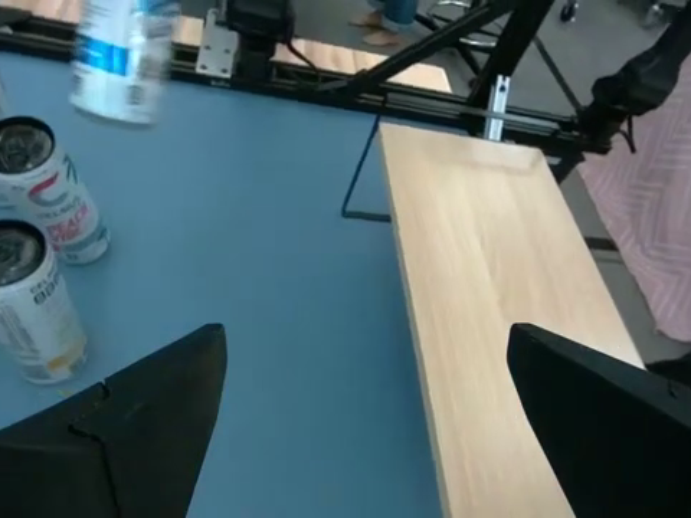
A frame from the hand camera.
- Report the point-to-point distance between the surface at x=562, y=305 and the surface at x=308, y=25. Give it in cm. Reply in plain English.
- The 3D distance between the surface at x=562, y=305 and the surface at x=308, y=25 comes to 229.6cm.
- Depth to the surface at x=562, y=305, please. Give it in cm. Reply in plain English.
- The depth at the surface at x=562, y=305 is 43.3cm.
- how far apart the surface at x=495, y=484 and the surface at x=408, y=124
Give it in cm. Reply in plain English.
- The actual distance between the surface at x=495, y=484 and the surface at x=408, y=124 is close to 64.5cm.
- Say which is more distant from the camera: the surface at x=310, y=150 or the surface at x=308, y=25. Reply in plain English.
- Comparing how far the surface at x=310, y=150 and the surface at x=308, y=25 are from the camera, the farther is the surface at x=308, y=25.
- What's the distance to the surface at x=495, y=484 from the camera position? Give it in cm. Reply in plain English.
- The surface at x=495, y=484 has a depth from the camera of 31.5cm.
